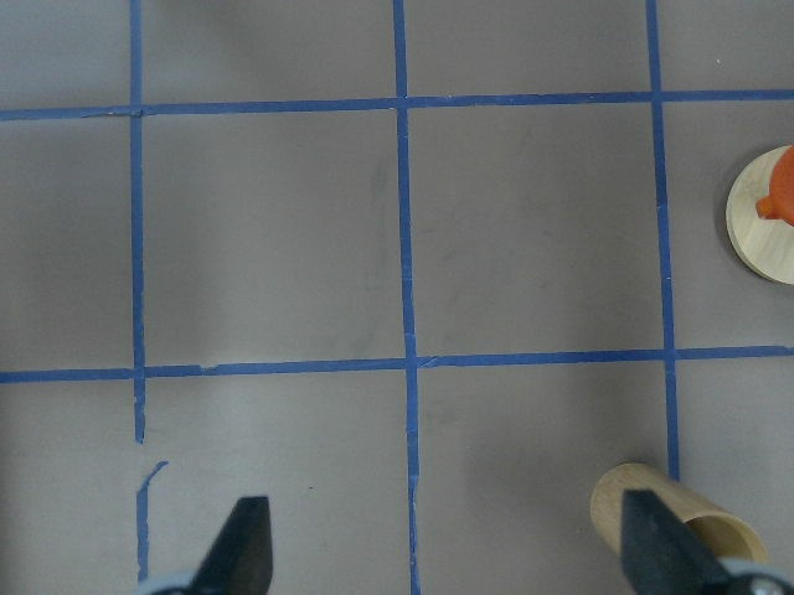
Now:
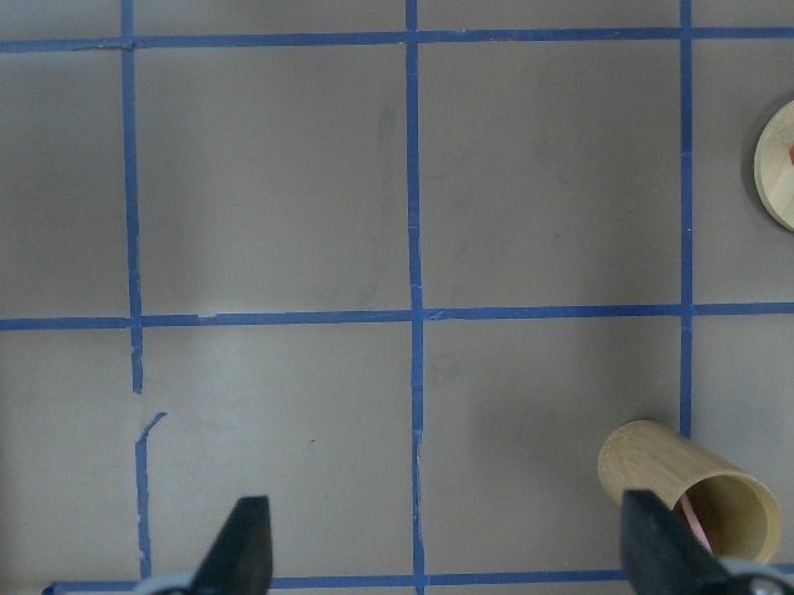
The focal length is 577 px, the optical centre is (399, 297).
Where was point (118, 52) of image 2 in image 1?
[127, 119]
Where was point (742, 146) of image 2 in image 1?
[714, 199]
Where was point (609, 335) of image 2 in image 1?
[596, 380]
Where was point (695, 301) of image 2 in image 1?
[677, 346]
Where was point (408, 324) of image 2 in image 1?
[403, 371]
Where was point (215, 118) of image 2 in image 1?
[218, 179]
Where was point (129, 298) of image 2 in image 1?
[133, 350]
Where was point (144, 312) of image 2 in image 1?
[147, 364]
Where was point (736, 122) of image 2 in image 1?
[707, 177]
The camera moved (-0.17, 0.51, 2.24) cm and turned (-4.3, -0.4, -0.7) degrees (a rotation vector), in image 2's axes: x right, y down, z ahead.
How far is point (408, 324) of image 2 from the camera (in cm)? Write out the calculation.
Same point in image 1: (403, 371)
Lens distortion: small
Corrected for the turn = (403, 371) rotated by (4.3, 0.4, 0.7) degrees = (406, 327)
Disparity in y = 327 - 324 = 3 px, too small to triangulate
Estimated depth: about 50.5 cm
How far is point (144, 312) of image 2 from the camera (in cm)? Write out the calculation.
Same point in image 1: (147, 364)
Lens distortion: small
Corrected for the turn = (147, 364) rotated by (4.3, 0.4, 0.7) degrees = (153, 317)
Disparity in x = 153 - 144 = 9 px, too small to triangulate
Estimated depth: about 50.2 cm
